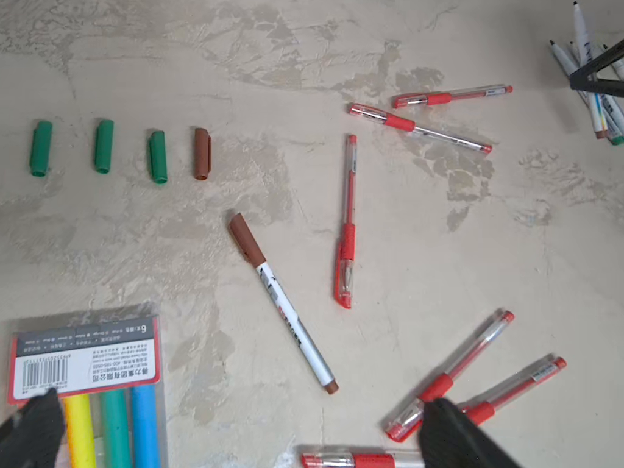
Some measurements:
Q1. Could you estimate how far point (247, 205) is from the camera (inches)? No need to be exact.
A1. 13

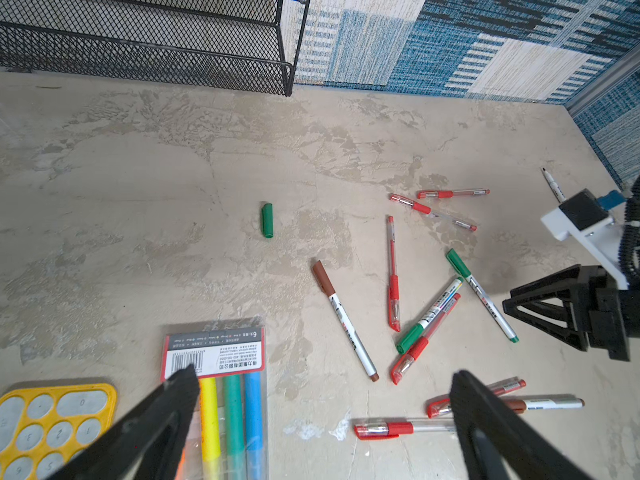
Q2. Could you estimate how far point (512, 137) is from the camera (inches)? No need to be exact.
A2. 22

